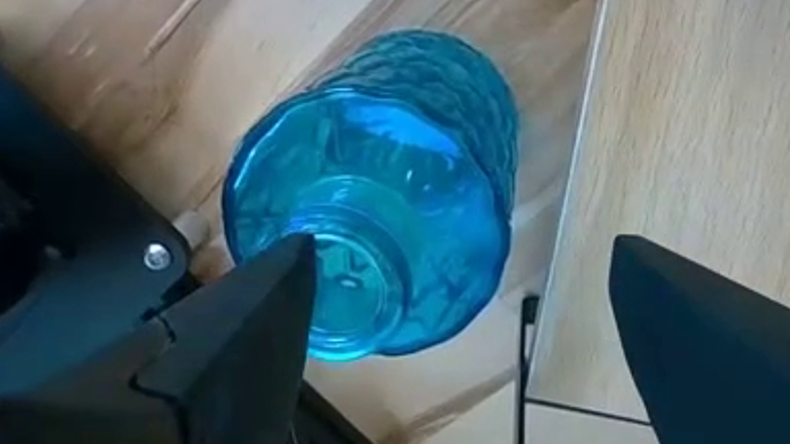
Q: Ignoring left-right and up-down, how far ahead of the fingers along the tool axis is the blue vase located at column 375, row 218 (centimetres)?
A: 1.1 centimetres
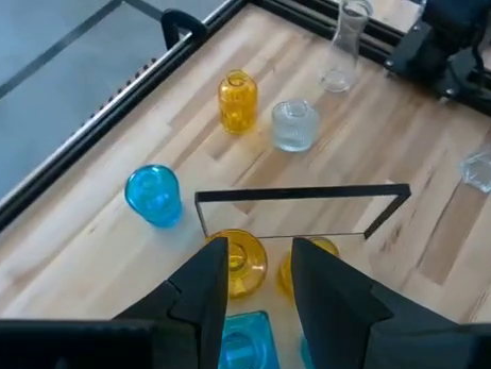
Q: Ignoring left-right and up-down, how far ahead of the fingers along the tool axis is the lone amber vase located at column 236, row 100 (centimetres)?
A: 42.2 centimetres
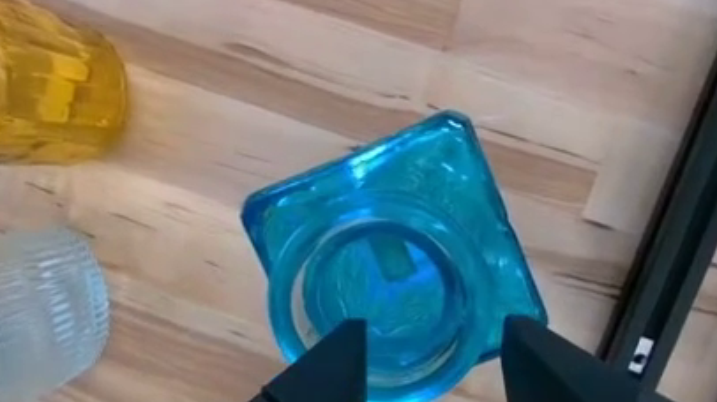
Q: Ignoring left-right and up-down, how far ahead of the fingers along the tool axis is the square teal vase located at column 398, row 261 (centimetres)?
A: 1.8 centimetres
